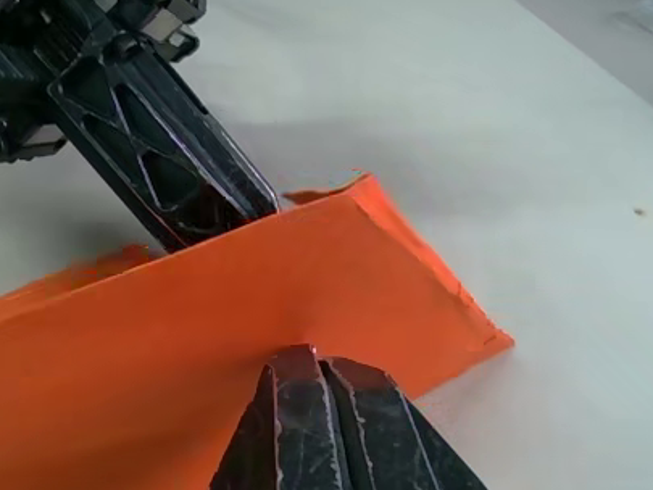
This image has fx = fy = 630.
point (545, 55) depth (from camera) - 28.9 cm
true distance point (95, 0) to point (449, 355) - 10.7 cm
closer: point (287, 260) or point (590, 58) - point (287, 260)
